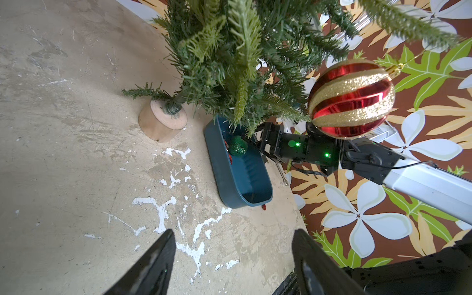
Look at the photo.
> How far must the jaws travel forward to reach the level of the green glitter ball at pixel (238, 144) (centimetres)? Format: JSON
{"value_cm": 35.7}
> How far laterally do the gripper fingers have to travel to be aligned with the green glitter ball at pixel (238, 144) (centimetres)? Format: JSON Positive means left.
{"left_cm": -1.0}
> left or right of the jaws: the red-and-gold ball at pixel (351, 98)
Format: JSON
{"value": "right"}
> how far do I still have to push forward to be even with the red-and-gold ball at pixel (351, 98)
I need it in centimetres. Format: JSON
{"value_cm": 9.7}
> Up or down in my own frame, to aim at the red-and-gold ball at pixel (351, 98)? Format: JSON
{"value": "up"}
